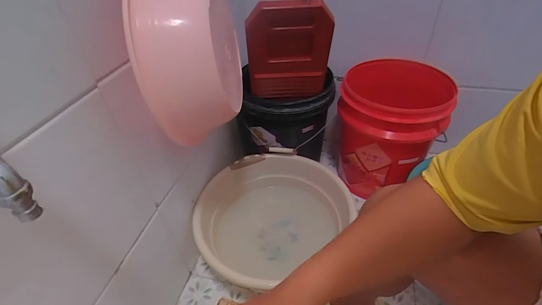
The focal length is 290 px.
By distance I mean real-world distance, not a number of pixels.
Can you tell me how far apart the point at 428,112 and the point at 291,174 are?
0.43 metres

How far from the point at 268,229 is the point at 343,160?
1.188ft

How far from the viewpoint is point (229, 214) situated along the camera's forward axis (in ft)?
2.96

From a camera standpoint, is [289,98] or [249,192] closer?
[289,98]

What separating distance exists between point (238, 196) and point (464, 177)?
2.358 feet

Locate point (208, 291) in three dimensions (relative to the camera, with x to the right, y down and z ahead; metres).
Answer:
(-0.173, 0.382, 0.803)

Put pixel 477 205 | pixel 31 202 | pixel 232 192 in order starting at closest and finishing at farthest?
pixel 31 202
pixel 477 205
pixel 232 192

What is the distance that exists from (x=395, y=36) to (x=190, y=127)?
0.94m

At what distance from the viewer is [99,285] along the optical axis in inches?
19.53

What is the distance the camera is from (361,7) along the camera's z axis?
3.113 feet

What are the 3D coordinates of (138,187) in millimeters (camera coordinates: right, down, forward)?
(-274, 71, 605)

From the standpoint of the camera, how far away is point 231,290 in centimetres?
79.9

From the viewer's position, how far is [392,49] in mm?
1166

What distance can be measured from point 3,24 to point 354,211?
0.84m

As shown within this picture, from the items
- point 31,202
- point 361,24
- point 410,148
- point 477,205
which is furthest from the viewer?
point 361,24

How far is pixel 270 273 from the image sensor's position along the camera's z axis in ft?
2.70

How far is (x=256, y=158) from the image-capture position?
93.9cm

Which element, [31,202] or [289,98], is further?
[289,98]

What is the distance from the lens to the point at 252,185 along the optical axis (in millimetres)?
946

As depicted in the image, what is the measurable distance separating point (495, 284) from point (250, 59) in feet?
2.11

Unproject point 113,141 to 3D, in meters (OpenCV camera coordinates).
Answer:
(-0.284, -0.019, 0.526)

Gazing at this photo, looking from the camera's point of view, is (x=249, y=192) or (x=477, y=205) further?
(x=249, y=192)

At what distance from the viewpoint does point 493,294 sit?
342 millimetres
